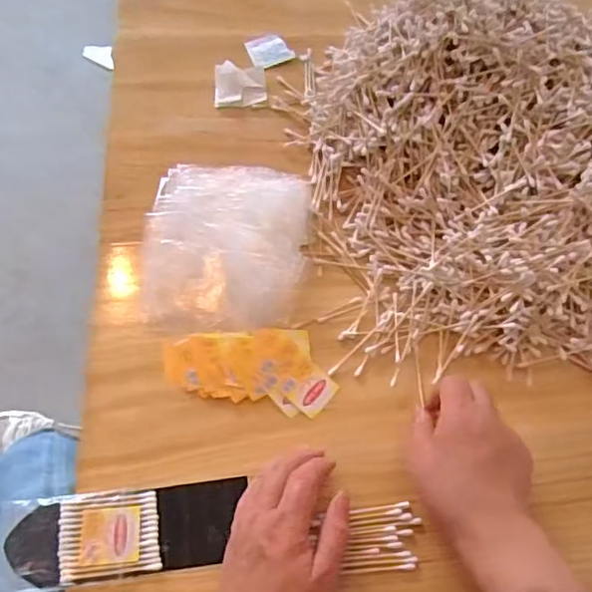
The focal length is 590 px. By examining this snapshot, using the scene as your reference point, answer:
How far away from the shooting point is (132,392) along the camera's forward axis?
0.494 m

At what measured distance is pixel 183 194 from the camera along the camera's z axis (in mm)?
579

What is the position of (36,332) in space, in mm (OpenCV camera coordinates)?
(-497, 70, 1124)

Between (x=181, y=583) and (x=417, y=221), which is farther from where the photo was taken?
(x=417, y=221)

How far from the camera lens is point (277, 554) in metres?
0.389

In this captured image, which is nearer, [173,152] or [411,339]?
[411,339]

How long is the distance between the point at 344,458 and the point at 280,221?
0.224m

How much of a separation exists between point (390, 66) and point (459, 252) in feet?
0.675

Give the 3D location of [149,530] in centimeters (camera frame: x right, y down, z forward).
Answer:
(-11.1, 17.9, 44.8)

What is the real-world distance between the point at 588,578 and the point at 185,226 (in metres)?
0.439

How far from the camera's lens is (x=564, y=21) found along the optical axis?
604mm

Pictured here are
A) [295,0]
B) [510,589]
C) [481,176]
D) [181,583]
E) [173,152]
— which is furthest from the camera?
[295,0]

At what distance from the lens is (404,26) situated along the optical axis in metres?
0.592

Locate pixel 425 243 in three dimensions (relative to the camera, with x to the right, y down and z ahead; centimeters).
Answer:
(12.2, -4.9, 55.4)

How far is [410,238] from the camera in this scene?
56.3cm

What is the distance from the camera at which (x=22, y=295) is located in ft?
3.685

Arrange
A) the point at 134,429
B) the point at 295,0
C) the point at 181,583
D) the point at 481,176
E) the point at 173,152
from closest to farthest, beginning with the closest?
the point at 181,583, the point at 134,429, the point at 481,176, the point at 173,152, the point at 295,0

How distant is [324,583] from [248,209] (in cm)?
32.9

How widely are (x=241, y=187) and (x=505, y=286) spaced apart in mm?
263

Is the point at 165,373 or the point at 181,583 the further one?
the point at 165,373

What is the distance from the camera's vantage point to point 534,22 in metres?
0.604

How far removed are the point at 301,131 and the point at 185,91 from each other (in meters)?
0.145

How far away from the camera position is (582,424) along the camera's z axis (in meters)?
0.507
